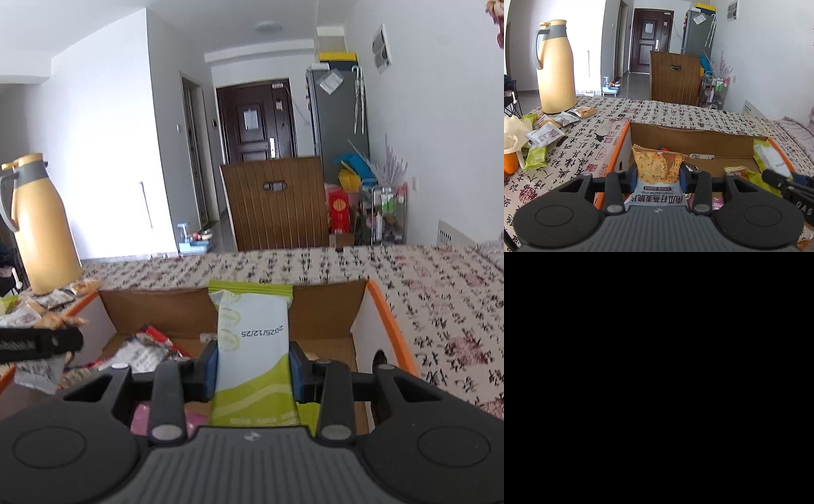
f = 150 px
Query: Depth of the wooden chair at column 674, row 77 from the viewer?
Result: approx. 103.5 centimetres
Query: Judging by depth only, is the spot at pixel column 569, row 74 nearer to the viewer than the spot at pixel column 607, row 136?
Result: no
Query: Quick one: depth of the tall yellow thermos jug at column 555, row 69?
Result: approx. 35.3 centimetres
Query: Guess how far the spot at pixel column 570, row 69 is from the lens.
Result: approx. 40.3 centimetres
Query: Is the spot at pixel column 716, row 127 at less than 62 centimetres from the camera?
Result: yes
